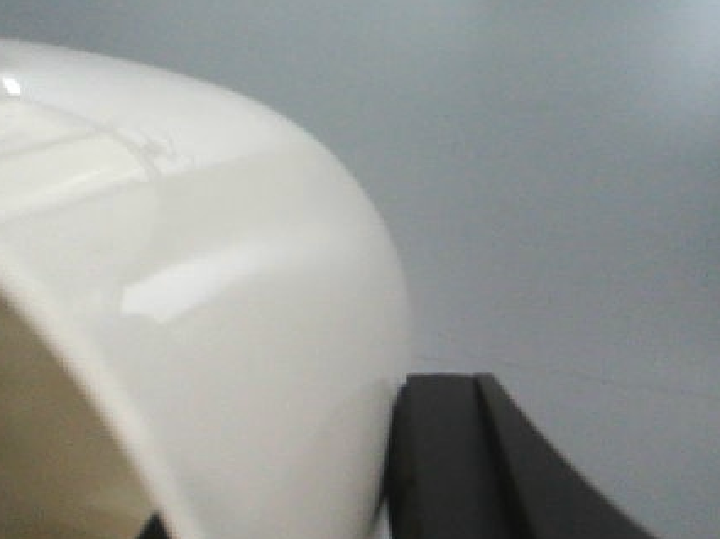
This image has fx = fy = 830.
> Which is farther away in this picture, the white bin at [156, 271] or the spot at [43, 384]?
spot at [43, 384]
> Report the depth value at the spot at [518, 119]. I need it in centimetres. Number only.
160.9
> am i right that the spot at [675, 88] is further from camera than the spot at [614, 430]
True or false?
True.
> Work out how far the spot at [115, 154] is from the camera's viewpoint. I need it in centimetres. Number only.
9.4
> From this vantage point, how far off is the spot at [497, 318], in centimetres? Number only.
132.6
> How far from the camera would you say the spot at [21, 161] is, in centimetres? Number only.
8.5
